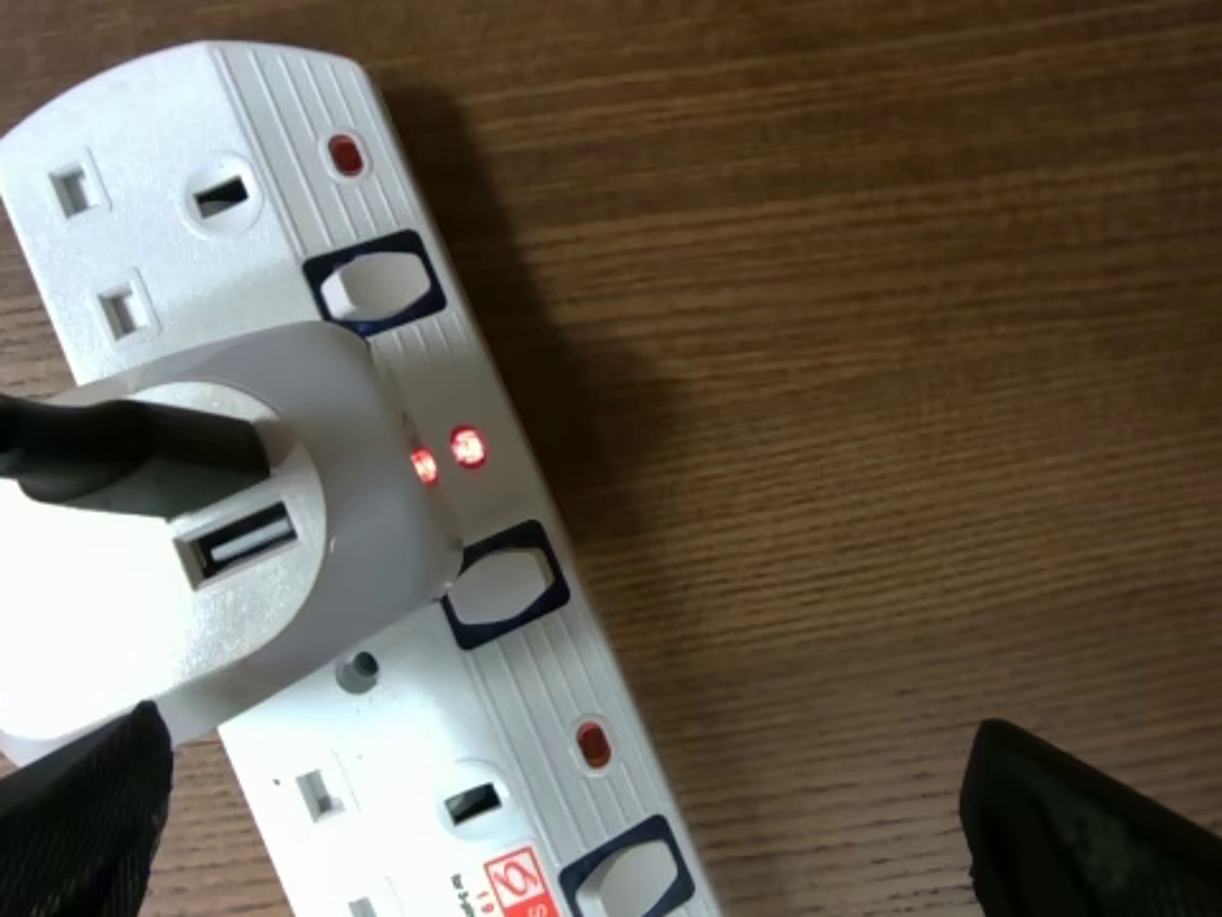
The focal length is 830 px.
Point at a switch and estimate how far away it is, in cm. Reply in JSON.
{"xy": [375, 289], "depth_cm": 13.8}
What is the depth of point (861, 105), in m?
0.160
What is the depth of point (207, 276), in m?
0.137
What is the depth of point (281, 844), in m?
0.136
